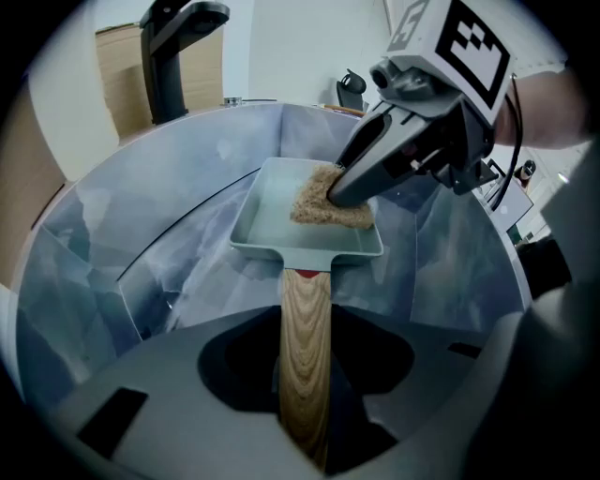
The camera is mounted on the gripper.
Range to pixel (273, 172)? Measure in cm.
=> Looks like 25.6 centimeters.
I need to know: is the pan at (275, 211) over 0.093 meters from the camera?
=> yes
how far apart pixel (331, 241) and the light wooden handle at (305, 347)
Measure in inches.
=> About 5.2 inches.
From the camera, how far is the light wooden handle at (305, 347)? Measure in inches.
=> Close to 2.9 inches.
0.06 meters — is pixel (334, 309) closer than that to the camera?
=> no
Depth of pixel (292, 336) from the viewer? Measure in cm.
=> Somewhere near 7.9 centimeters.
